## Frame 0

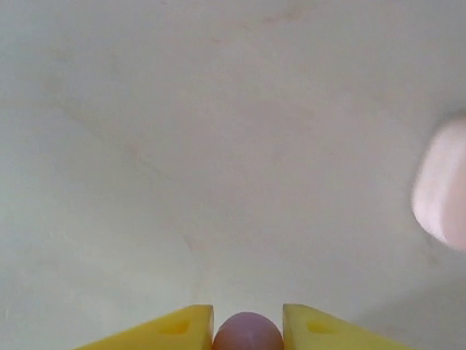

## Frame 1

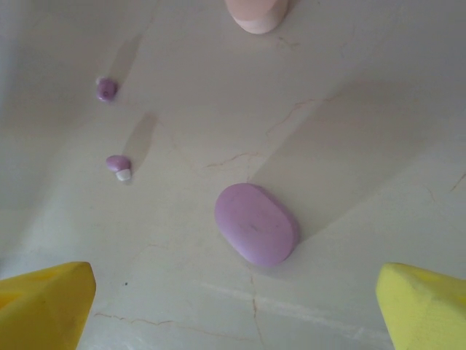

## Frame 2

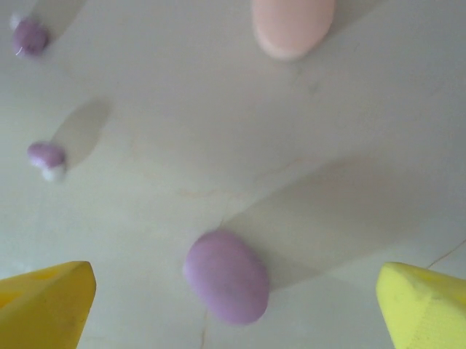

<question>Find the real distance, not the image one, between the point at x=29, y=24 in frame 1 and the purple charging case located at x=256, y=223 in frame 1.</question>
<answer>37.9 cm</answer>
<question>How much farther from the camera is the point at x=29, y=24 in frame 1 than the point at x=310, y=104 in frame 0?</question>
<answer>17.2 cm</answer>
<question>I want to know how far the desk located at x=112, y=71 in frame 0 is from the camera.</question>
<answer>15.2 cm</answer>
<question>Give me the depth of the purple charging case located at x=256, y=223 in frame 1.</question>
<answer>17.8 cm</answer>
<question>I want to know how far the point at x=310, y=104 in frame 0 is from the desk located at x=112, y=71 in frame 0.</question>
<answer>7.7 cm</answer>
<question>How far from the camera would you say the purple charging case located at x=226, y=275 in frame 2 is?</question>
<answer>16.7 cm</answer>
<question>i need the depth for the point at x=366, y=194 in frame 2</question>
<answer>17.3 cm</answer>
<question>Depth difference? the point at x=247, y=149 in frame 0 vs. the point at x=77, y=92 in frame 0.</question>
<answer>2.3 cm</answer>
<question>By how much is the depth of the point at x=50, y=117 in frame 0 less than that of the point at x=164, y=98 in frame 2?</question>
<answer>2.9 cm</answer>
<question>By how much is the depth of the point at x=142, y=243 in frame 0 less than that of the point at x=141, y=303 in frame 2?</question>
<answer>3.5 cm</answer>
